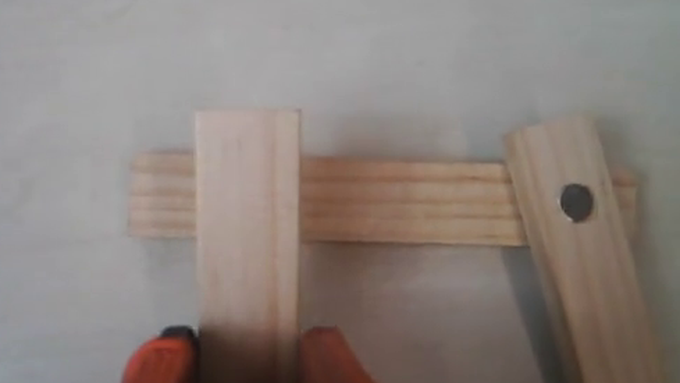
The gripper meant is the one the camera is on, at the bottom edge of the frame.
the cross slat seen at <399, 199> relative to gripper ... Right 3.1 cm / up 2.1 cm / forward 3.3 cm.
the holed slat seen at <594, 309> lateral position vs fingertips ... Right 6.6 cm.
remaining stroke from fingertips to the holed slat seen at <594, 309> ... 1.6 cm.
